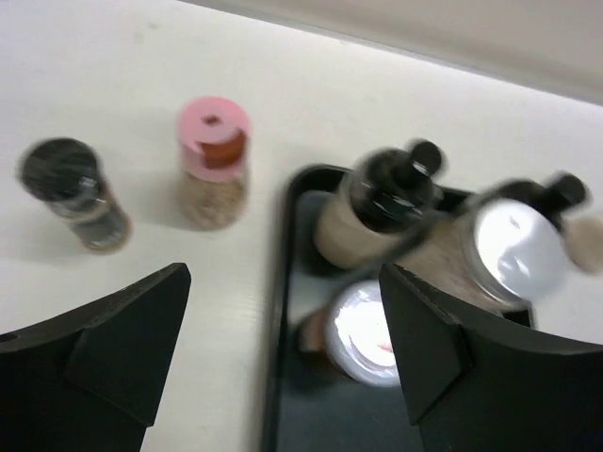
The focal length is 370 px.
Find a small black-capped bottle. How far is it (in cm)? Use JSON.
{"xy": [382, 198], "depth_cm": 23.6}
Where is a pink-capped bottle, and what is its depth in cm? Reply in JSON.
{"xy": [214, 124], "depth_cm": 23.3}
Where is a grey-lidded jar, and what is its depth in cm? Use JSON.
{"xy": [59, 171], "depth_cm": 20.3}
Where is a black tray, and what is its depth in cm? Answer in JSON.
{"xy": [313, 414], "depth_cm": 28.6}
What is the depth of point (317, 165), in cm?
33.8
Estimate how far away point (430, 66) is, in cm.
45.5
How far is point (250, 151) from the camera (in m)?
0.356
